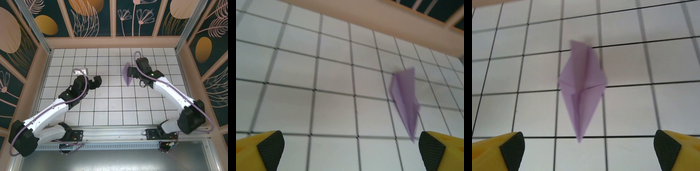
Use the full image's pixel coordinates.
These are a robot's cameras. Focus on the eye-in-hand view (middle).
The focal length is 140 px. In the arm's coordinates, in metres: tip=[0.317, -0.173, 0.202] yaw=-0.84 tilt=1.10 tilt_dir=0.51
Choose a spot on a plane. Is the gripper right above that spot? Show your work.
Plane: pixel (406, 99)
Where the gripper would land: (307, 164)
Offset right in the picture ~ 0.244 m
Offset up in the picture ~ 0.167 m
Picture right, in the arm's axes = (cos(yaw), sin(yaw)) = (cos(-0.84), sin(-0.84)) = (0.667, -0.745)
Picture up, in the arm's axes = (-sin(yaw), cos(yaw)) = (0.745, 0.667)
Move = offset right * picture right + offset up * picture up = 0.244 * (0.667, -0.745) + 0.167 * (0.745, 0.667) = (0.287, -0.070) m
Goal = tip + move = (0.317, -0.173) + (0.287, -0.070) = (0.604, -0.243) m
Length of the move = sqrt(0.287**2 + (-0.070)**2) = 0.295 m
Lined up (within 0.02 m)? 0.295 >= 0.02, so no
